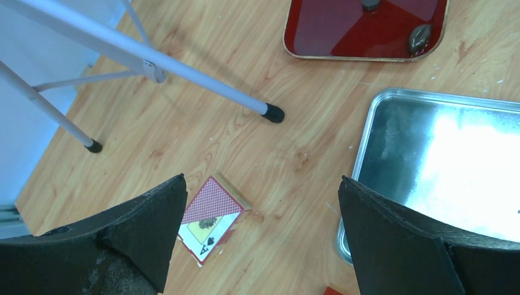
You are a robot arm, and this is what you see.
Q: In terms of the image's left and right, which way does the red tray near x=333, y=31 go to reach the silver tray near x=438, y=160?
A: Right
Q: Which lateral side of the box near x=217, y=210, as seen in the photo, are the fingertips on?
A: Right
Q: in the photo, does the box near x=217, y=210 have to go down or up to get to the silver tray near x=438, y=160?
A: Up
Q: Going by the picture alone, is the red tray near x=333, y=31 up or down from the box near x=217, y=210? One word.
A: Up
